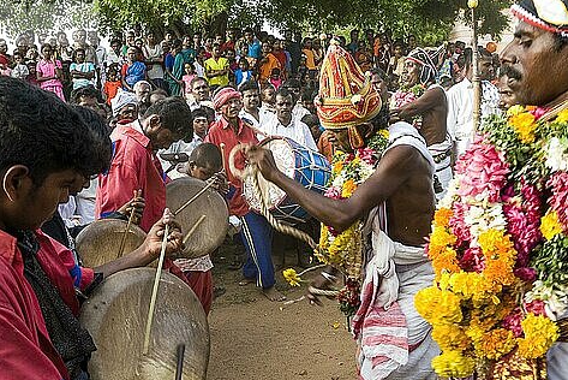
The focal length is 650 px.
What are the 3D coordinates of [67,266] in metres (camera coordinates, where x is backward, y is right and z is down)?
(-2.27, -0.76, 0.27)

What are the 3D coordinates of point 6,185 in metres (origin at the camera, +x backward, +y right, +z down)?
(-1.62, -0.69, -0.01)

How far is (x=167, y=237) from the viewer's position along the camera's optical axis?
109 inches

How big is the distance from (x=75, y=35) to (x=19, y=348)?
74.0 feet

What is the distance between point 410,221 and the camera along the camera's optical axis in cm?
346

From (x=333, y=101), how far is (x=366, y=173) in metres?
0.44

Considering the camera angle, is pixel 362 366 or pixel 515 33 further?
pixel 362 366

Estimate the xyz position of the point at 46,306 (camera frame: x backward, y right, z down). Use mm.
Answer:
(-1937, -714, 348)

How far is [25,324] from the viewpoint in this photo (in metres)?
1.60

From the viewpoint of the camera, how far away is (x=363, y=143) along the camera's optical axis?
3.72 m

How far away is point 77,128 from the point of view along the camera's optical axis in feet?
5.65

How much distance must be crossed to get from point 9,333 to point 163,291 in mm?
939

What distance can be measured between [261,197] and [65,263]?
2.01 m

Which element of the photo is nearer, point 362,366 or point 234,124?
point 362,366

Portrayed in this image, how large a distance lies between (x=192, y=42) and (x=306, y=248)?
9677mm

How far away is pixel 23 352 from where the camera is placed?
5.00 ft

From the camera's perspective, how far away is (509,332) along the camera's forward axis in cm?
227

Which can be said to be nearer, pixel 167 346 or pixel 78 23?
pixel 167 346

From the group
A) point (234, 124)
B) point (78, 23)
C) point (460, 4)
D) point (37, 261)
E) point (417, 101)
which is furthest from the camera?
point (78, 23)

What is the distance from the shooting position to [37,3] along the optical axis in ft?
174

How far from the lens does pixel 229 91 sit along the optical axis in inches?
297

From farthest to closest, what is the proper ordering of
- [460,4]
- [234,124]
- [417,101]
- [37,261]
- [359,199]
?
[460,4], [234,124], [417,101], [359,199], [37,261]

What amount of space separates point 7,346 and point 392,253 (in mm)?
2297
